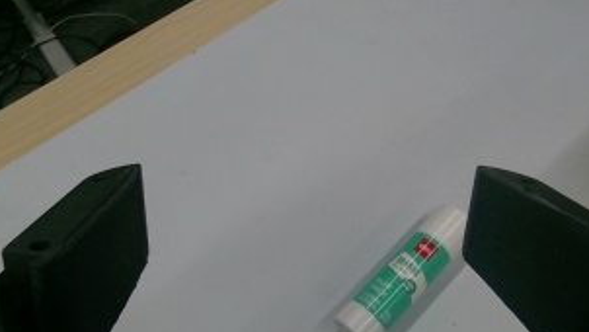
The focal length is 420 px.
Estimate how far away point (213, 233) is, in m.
0.284
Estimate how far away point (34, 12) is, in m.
1.450
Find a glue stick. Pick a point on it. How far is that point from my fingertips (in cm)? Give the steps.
Where the fingertips would meet: at (316, 193), depth ≈ 11.2 cm
Glue stick: at (369, 315), depth ≈ 21.9 cm
Ahead = object depth - fingertip depth = 21.9 - 11.2 = 10.7 cm
Right of the fingertips ≈ 3.7 cm
Down from the fingertips ≈ 6.5 cm
Total distance = √(ahead² + right² + down²) = √(10.7² + 3.7² + 6.5²) = 13.1 cm
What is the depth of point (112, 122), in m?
0.350
